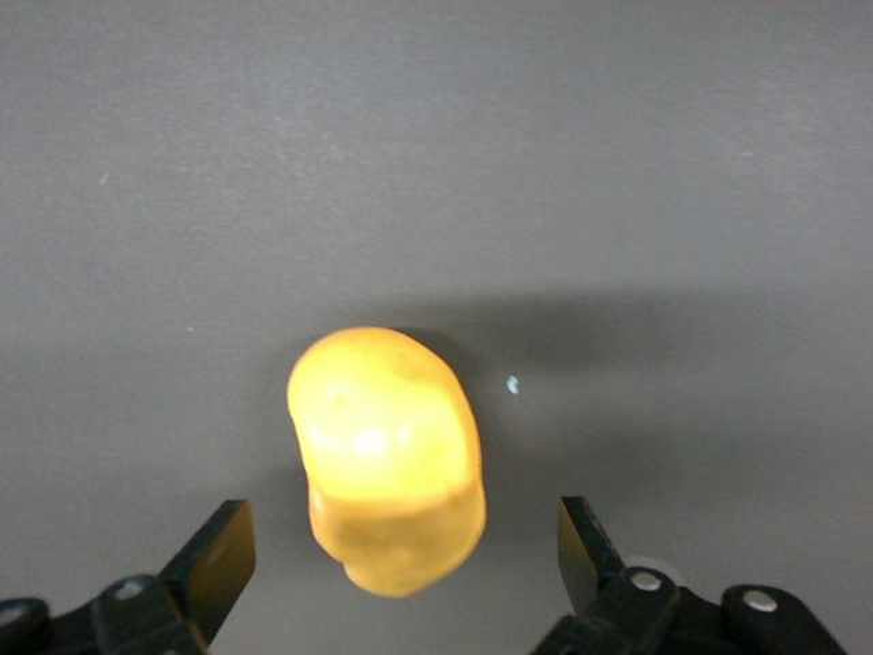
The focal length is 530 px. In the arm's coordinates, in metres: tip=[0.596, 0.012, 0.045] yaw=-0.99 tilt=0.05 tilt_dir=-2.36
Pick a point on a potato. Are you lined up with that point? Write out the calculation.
Potato: at (388, 459)
Spot straight below the gripper: (407, 533)
Gap right in the image ≈ -0.005 m
Gap up in the image ≈ 0.025 m
Image right, in the arm's axes = (cos(yaw), sin(yaw)) = (cos(-0.99), sin(-0.99)) = (0.549, -0.836)
Image up, in the arm's axes = (-sin(yaw), cos(yaw)) = (0.836, 0.549)
Move = gap right × image right + gap up × image up = -0.005 × (0.549, -0.836) + 0.025 × (0.836, 0.549) = (0.018, 0.018) m
New position = tip + move = (0.596, 0.012) + (0.018, 0.018) = (0.614, 0.030) m
Length of the move = √(0.018² + 0.018²) = 0.025 m
Lined up (within 0.02 m)? 0.025 ≥ 0.02, so no
